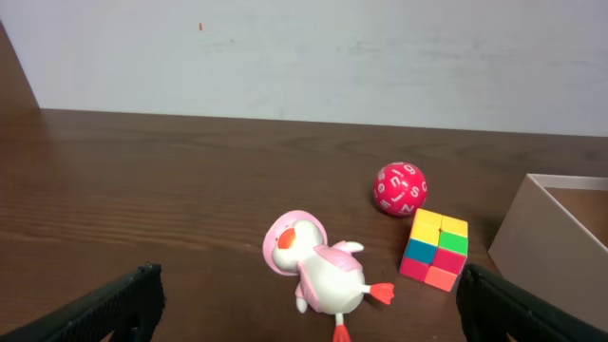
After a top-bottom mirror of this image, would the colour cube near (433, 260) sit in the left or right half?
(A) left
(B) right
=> (B) right
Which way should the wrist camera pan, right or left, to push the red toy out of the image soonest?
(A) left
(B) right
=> (A) left
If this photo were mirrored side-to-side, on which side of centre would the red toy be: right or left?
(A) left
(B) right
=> (A) left
